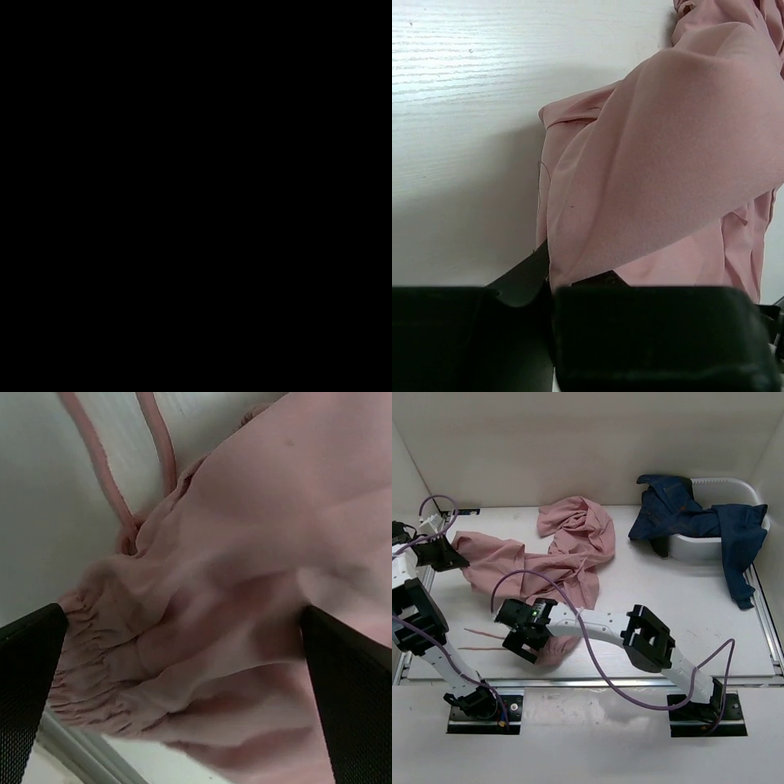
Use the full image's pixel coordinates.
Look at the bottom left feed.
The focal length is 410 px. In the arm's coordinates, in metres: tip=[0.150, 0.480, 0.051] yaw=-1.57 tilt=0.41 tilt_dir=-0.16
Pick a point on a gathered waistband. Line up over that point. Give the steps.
Gathered waistband: pixel (126, 644)
Going straight down, the gripper lands at: (182, 614)
Offset right in the image ≈ -0.020 m
Offset up in the image ≈ -0.007 m
Image right, in the arm's axes = (cos(yaw), sin(yaw)) = (cos(-1.57), sin(-1.57)) = (0.001, -1.000)
Image up, in the arm's axes = (-sin(yaw), cos(yaw)) = (1.000, 0.001)
Move = offset right × image right + offset up × image up = -0.020 × (0.001, -1.000) + (-0.007) × (1.000, 0.001) = (-0.007, 0.020) m
Goal = tip + move = (0.150, 0.480) + (-0.007, 0.020) = (0.143, 0.500) m
Length of the move = √((-0.007)² + 0.020²) = 0.021 m
Lined up before the move (within 0.02 m)? 0.021 ≥ 0.02, so no
